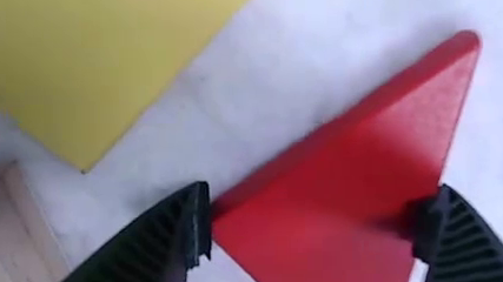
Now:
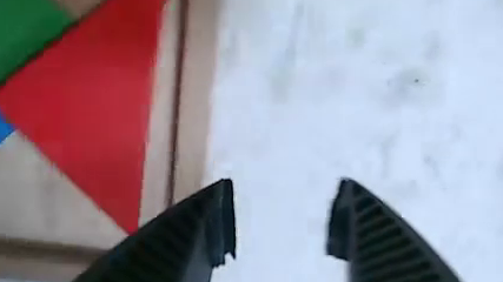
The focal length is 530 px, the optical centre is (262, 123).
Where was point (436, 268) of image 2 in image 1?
on the gripper
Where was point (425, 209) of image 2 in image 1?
out of view
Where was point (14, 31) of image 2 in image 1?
out of view
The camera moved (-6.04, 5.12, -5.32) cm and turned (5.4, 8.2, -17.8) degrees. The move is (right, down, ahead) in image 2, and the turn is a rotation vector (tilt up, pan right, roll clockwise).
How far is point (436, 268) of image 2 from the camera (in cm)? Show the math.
Same point in image 1: it moves with the camera, so can't triangulate
Estimated depth ≈ 9.8 cm
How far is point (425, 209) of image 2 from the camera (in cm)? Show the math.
Same point in image 1: out of view, so can't triangulate
Estimated depth ≈ 19.1 cm
